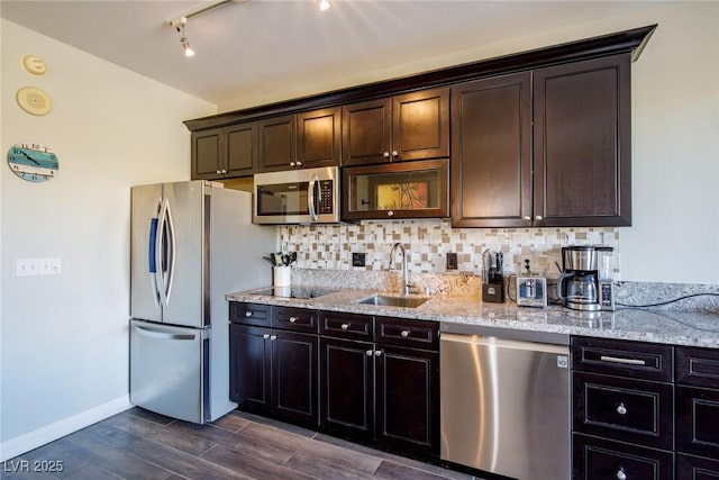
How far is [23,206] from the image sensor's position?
2207mm

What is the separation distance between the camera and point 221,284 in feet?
8.61

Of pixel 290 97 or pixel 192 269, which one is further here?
pixel 290 97

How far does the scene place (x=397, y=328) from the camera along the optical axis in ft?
6.91

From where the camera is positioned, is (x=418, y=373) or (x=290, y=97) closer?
(x=418, y=373)

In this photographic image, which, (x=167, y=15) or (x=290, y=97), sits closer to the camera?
(x=167, y=15)

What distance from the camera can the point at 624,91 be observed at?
1.90 metres

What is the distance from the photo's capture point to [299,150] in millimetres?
2750

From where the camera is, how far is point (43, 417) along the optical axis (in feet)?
7.52

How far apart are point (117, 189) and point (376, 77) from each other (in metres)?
2.26

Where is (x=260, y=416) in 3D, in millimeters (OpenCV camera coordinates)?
(-759, 1346, 2646)

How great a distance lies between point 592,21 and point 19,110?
367 centimetres

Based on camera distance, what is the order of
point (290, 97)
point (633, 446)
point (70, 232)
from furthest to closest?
1. point (290, 97)
2. point (70, 232)
3. point (633, 446)

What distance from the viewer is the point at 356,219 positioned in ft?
8.60

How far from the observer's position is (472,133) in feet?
7.27

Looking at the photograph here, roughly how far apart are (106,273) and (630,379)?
3382 mm

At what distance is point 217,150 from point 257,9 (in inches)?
55.6

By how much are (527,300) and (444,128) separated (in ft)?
4.00

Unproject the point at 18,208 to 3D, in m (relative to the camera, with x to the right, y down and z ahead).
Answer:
(-2.15, -0.20, 2.19)

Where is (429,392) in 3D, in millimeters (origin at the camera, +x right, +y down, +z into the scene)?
(410, 892, 2025)

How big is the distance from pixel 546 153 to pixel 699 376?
1.29 meters

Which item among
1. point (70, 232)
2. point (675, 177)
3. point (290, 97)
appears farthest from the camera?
point (290, 97)

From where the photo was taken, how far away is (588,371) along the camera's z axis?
169 centimetres
